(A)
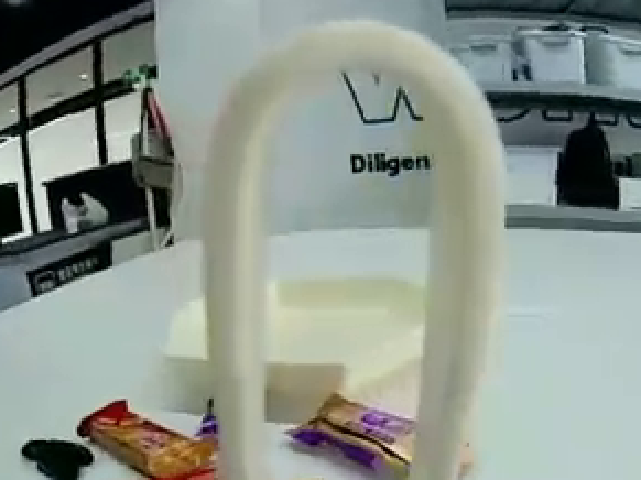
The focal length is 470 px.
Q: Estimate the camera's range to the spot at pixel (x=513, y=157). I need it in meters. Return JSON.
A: {"estimate_m": 2.0}
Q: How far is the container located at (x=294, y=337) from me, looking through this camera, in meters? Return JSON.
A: {"estimate_m": 0.4}
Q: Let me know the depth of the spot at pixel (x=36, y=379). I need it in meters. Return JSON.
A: {"estimate_m": 0.3}
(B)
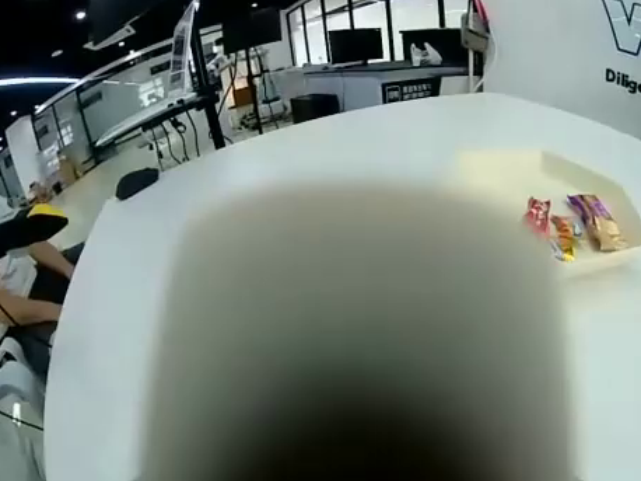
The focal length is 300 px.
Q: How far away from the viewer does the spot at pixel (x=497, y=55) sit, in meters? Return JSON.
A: {"estimate_m": 1.7}
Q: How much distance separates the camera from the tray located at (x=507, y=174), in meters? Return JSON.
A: {"estimate_m": 0.3}
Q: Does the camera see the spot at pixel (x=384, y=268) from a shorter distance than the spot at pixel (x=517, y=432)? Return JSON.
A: {"estimate": false}
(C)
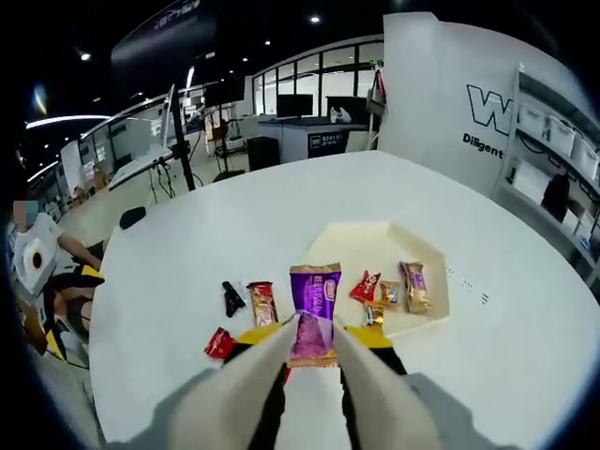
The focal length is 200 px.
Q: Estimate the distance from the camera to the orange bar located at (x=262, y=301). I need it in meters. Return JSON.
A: {"estimate_m": 0.2}
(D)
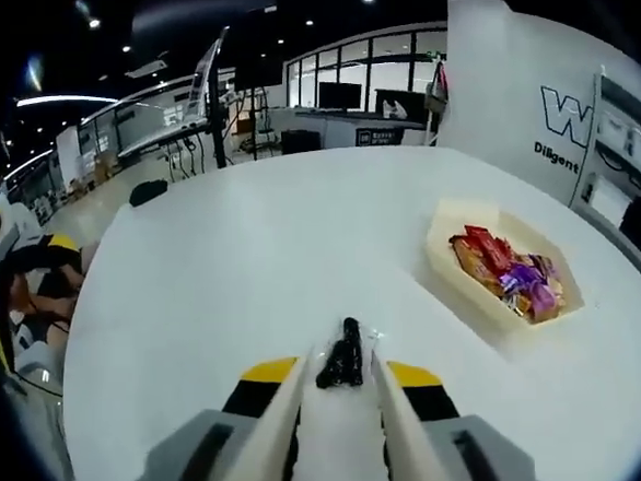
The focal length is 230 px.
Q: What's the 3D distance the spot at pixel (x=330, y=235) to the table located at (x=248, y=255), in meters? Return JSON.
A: {"estimate_m": 0.1}
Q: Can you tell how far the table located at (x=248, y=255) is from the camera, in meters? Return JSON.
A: {"estimate_m": 0.2}
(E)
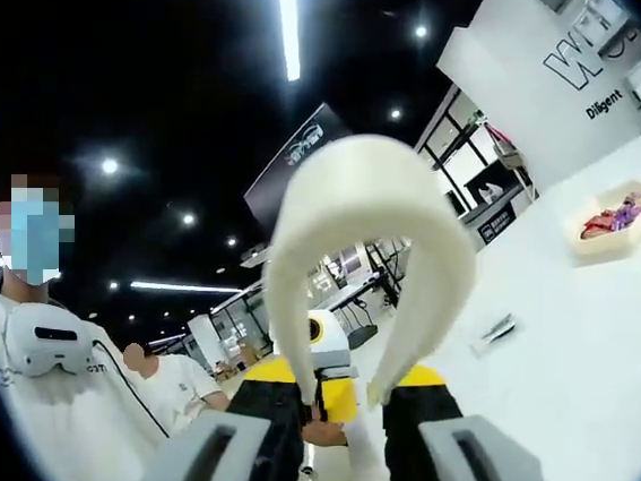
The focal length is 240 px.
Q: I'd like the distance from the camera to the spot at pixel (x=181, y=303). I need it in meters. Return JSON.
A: {"estimate_m": 4.9}
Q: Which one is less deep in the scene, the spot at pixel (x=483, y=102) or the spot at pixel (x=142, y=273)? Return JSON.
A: {"estimate": "spot at pixel (x=483, y=102)"}
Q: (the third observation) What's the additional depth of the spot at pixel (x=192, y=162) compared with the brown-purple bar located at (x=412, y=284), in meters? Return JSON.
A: {"estimate_m": 3.3}
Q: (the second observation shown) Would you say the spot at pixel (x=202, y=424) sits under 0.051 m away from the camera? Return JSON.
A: {"estimate": false}
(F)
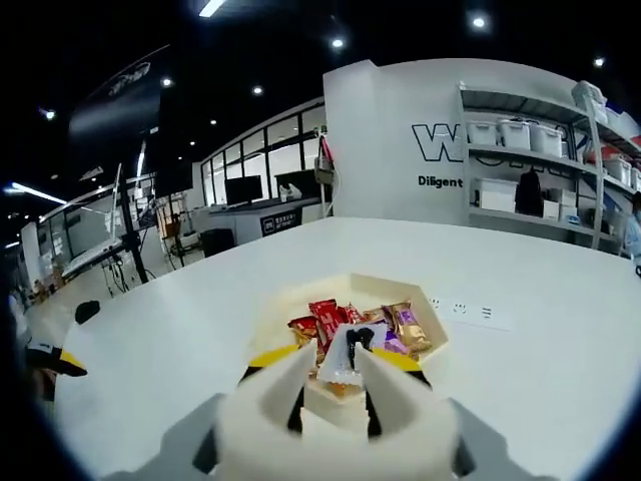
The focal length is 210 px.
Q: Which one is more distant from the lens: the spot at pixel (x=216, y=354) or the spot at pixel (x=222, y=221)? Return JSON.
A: {"estimate": "spot at pixel (x=222, y=221)"}
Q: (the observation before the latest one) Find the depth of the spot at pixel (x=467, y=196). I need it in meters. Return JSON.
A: {"estimate_m": 3.6}
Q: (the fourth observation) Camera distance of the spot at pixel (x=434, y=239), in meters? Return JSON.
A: {"estimate_m": 0.2}
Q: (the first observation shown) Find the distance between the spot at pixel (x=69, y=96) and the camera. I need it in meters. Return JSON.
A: {"estimate_m": 3.5}
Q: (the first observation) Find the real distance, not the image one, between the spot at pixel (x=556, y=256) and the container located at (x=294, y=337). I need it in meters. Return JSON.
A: {"estimate_m": 0.5}
